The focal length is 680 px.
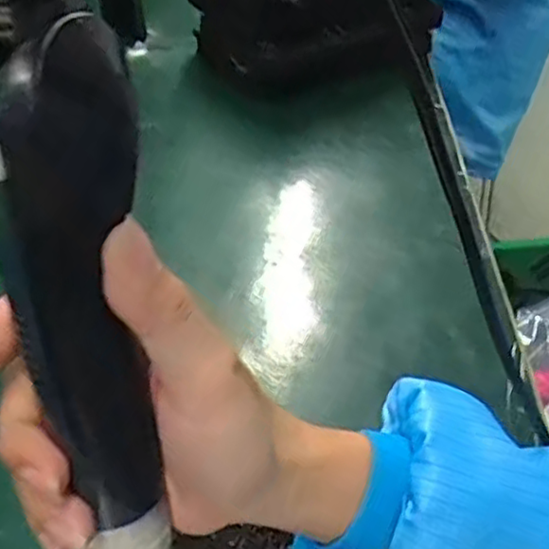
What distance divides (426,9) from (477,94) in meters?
0.38

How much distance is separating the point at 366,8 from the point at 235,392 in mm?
559

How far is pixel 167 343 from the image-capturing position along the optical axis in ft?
0.67

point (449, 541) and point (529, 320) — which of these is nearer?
point (449, 541)

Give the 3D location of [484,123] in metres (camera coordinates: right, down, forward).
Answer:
(0.341, -0.246, 1.080)

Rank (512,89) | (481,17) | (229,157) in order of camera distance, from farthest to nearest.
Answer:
(512,89), (481,17), (229,157)

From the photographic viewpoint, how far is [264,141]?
62.6 centimetres

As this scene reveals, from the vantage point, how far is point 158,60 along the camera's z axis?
29.88 inches

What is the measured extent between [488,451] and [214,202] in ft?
1.28

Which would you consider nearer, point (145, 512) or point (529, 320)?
point (145, 512)

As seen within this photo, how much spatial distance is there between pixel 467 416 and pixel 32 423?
152mm

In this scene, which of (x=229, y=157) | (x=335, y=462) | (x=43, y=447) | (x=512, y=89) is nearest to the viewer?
(x=43, y=447)

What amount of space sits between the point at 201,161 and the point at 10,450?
0.45 m

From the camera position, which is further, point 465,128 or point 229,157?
point 465,128

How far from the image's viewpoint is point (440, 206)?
0.53 meters

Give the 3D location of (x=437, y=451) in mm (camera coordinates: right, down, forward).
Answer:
(57, 62, 238)

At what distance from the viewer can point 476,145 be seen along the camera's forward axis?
42.77 inches

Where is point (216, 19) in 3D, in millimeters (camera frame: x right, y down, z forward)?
(-62, -271, 714)

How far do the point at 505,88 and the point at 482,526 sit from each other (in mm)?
925

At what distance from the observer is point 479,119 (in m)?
1.07

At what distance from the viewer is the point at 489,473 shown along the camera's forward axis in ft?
0.78

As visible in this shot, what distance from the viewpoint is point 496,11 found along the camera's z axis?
2.896 feet

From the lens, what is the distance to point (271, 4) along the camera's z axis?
2.130ft
